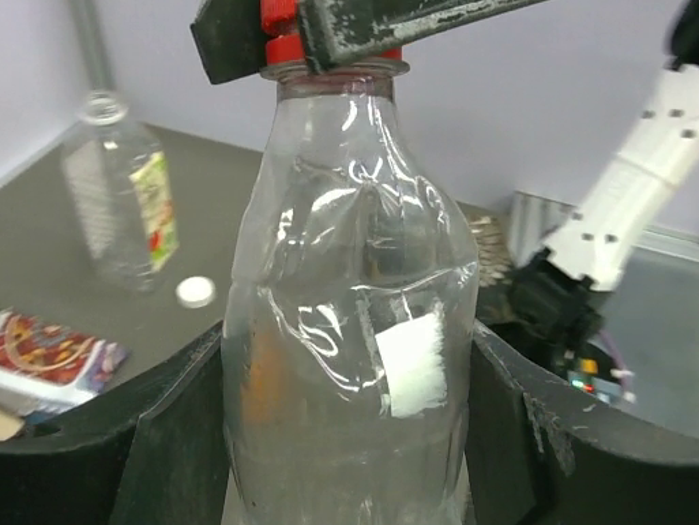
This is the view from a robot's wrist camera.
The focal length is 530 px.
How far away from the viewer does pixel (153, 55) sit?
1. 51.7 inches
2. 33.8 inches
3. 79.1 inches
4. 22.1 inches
2. 33.8 inches
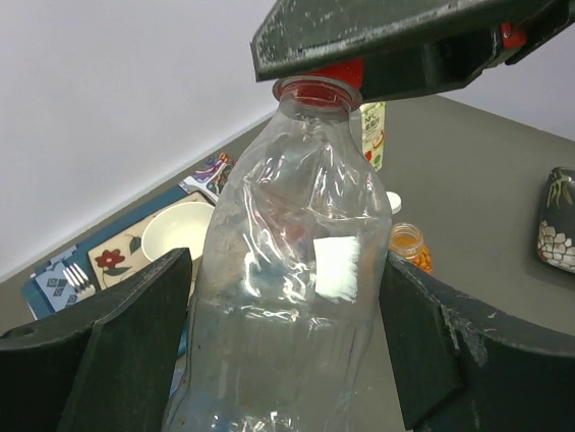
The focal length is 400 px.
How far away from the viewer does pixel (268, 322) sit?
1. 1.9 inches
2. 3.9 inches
2. 3.9 inches
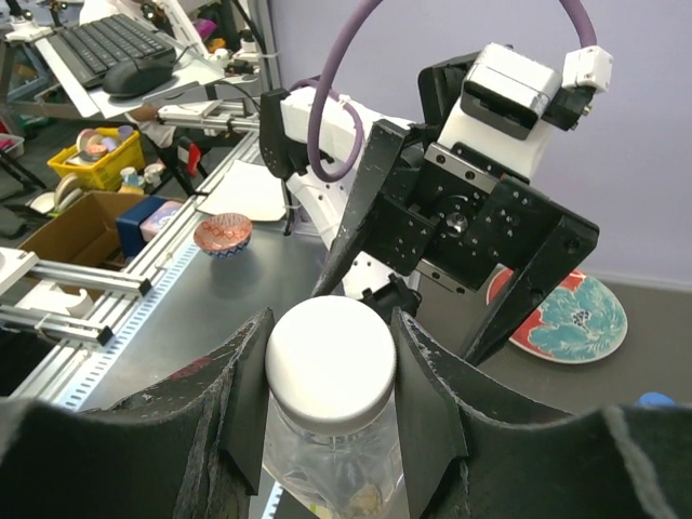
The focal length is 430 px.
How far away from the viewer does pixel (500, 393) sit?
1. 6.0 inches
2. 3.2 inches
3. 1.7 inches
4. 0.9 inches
2. 3.2 inches
